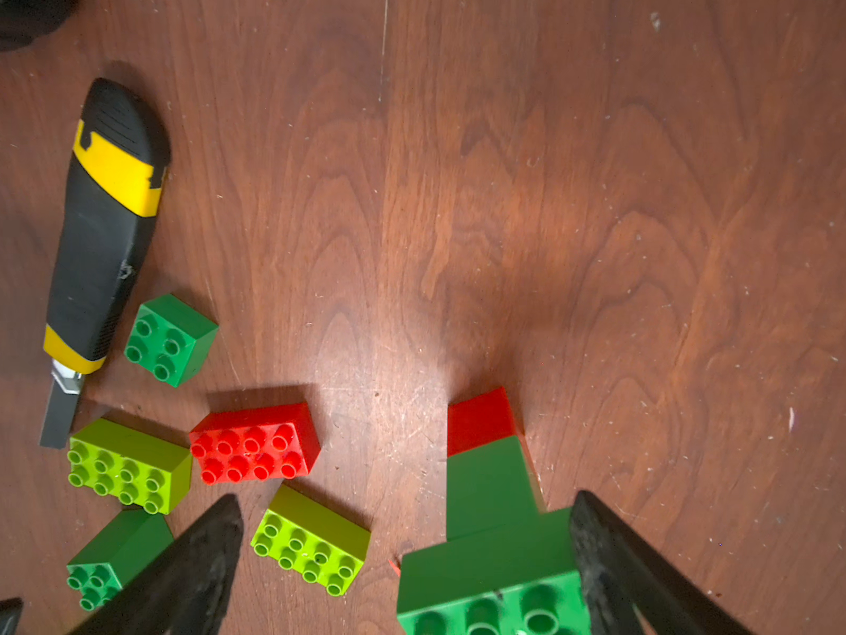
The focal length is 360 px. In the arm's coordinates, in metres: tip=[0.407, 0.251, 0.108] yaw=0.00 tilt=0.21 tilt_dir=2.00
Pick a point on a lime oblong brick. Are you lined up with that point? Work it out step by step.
Lime oblong brick: pixel (318, 545)
Going straight down, the gripper lands at: (426, 361)
Offset right in the image ≈ -0.061 m
Offset up in the image ≈ -0.104 m
Image right, in the arm's axes = (cos(yaw), sin(yaw)) = (cos(0.00), sin(0.00)) = (1.000, 0.000)
Image up, in the arm's axes = (-sin(yaw), cos(yaw)) = (0.000, 1.000)
Move = offset right × image right + offset up × image up = -0.061 × (1.000, 0.000) + (-0.104) × (0.000, 1.000) = (-0.061, -0.104) m
Target = tip + move = (0.407, 0.251) + (-0.061, -0.104) = (0.346, 0.147) m
Distance to move = √((-0.061)² + (-0.104)²) = 0.121 m
Lined up (within 0.02 m)? 0.121 ≥ 0.02, so no
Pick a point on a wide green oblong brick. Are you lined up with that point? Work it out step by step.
Wide green oblong brick: pixel (131, 466)
Going straight down, the gripper lands at: (426, 361)
Offset right in the image ≈ -0.165 m
Offset up in the image ≈ -0.060 m
Image right, in the arm's axes = (cos(yaw), sin(yaw)) = (cos(0.00), sin(0.00)) = (1.000, 0.000)
Image up, in the arm's axes = (-sin(yaw), cos(yaw)) = (0.000, 1.000)
Move = offset right × image right + offset up × image up = -0.165 × (1.000, 0.000) + (-0.060) × (0.000, 1.000) = (-0.165, -0.060) m
Target = tip + move = (0.407, 0.251) + (-0.165, -0.060) = (0.242, 0.191) m
Distance to move = √((-0.165)² + (-0.060)²) = 0.176 m
Lined up (within 0.02 m)? 0.176 ≥ 0.02, so no
